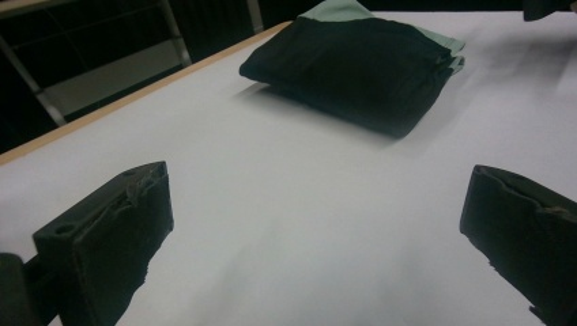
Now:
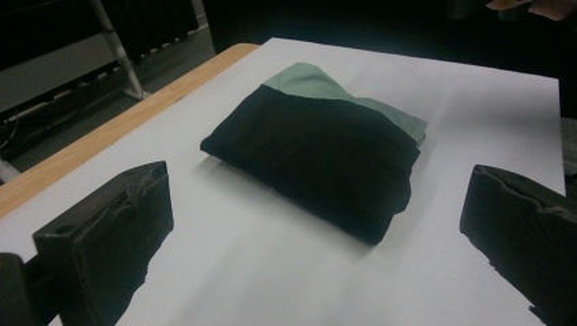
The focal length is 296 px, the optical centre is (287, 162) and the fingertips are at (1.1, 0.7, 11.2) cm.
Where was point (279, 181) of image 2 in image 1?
[306, 85]
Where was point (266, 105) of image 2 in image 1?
[300, 30]
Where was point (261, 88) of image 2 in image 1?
[298, 20]
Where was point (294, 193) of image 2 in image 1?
[321, 96]
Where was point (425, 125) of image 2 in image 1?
[463, 44]
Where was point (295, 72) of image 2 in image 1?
[331, 4]
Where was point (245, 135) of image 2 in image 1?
[279, 52]
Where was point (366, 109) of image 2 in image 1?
[396, 22]
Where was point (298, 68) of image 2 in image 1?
[334, 1]
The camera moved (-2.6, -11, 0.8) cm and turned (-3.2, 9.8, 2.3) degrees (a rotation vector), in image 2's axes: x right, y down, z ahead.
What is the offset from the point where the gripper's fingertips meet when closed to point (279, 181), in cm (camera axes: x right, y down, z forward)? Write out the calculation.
Match in image 1: (306, 85)
Lens distortion: small
With the camera's turn undone = (306, 85) rotated by (3.2, -9.8, -2.3) degrees = (252, 67)
Parallax in y = 67 − 181 = -114 px
Pixels from centre = 67 − 162 = -95 px
Depth = (focal length × move down − pixels from centre × move ahead) ÷ parallax = (296 × (-11) − (-95) × 0.8) ÷ (-114) = (-3256 − (-76)) ÷ (-114) = -3180 ÷ (-114) = 27.9 cm
Right of the camera = (x − centre x) × depth ÷ focal length = (279 − 287) × 27.9 ÷ 296 = -0.8 cm
Down from the camera = (y − centre y) × depth ÷ focal length = (181 − 162) × 27.9 ÷ 296 = 1.8 cm
From the fingertips = (right, down, depth) − fingertips = (-0.8, 1.8, 27.9) − (1.1, 0.7, 11.2) = (-1.9, 1.1, 16.7) cm
Between the fingers? no
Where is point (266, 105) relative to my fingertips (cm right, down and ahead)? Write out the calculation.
Match in image 1: (300, 30)
Lens distortion: small
With the camera's turn undone = (300, 30) rotated by (3.2, -9.8, -2.3) degrees = (243, 9)
Parallax in y = 9 − 105 = -96 px
Pixels from centre = 9 − 162 = -153 px
Depth = (focal length × move down − pixels from centre × move ahead) ÷ parallax = (296 × (-11) − (-153) × 0.8) ÷ (-96) = (-3256 − (-122.4)) ÷ (-96) = -3133.6 ÷ (-96) = 32.6 cm
Right of the camera = (x − centre x) × depth ÷ focal length = (266 − 287) × 32.6 ÷ 296 = -2.3 cm
Down from the camera = (y − centre y) × depth ÷ focal length = (105 − 162) × 32.6 ÷ 296 = -6.3 cm
From the fingertips = (right, down, depth) − fingertips = (-2.3, -6.3, 32.6) − (1.1, 0.7, 11.2) = (-3.4, -7.0, 21.4) cm
Between the fingers? no
